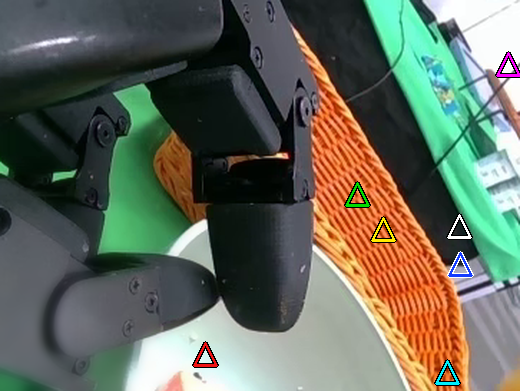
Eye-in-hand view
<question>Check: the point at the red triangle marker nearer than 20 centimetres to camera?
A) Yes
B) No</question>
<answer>B)</answer>
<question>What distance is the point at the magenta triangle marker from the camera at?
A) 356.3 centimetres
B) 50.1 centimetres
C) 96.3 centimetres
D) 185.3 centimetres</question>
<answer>D)</answer>
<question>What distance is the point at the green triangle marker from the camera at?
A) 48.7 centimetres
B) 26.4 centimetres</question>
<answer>A)</answer>
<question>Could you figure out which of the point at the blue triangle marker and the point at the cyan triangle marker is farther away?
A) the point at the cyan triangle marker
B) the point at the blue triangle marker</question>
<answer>B)</answer>
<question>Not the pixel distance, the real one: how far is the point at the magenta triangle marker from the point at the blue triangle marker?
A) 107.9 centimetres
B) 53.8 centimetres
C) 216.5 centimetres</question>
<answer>A)</answer>
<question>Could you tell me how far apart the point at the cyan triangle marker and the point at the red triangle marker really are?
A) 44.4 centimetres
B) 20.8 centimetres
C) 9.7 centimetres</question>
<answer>B)</answer>
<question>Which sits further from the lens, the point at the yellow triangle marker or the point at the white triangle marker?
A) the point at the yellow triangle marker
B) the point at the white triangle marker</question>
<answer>B)</answer>
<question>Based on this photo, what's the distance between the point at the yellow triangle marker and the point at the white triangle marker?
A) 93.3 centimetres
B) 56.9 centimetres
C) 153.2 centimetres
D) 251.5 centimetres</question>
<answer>B)</answer>
